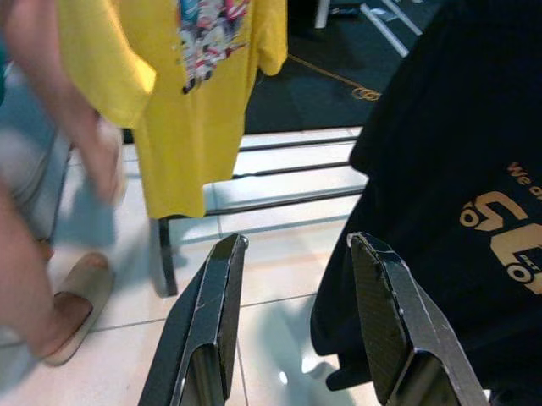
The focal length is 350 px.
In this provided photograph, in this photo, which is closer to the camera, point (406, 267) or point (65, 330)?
point (406, 267)

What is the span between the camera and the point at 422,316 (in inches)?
2.86

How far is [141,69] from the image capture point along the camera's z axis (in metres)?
0.395

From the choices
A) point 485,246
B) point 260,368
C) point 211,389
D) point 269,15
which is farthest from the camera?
point 260,368

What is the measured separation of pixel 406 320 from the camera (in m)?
0.072

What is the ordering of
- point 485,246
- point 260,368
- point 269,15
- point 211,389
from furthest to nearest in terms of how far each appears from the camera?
point 260,368 > point 269,15 > point 485,246 > point 211,389

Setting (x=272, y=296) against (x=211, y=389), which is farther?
(x=272, y=296)

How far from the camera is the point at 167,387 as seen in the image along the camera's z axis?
6.0 cm

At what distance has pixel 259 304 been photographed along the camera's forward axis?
85.7cm

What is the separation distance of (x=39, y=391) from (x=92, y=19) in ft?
2.429

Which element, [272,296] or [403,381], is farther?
[272,296]

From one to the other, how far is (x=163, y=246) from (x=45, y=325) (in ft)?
0.857

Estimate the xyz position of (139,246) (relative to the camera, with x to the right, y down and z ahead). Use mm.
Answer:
(-364, 122, 928)

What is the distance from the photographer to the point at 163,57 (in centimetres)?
43.8

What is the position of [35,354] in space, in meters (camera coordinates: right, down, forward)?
(-0.474, 0.306, 0.678)

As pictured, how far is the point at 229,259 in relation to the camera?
0.297ft

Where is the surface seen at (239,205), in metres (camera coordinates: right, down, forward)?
(-0.101, 0.010, 1.015)

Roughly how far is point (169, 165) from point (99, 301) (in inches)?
16.82

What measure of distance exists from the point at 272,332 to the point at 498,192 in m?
0.641

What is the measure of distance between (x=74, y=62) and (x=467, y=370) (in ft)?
1.485

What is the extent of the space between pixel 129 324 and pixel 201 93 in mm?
568

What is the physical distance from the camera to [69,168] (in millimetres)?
1077

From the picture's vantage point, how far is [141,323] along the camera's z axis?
2.632 feet
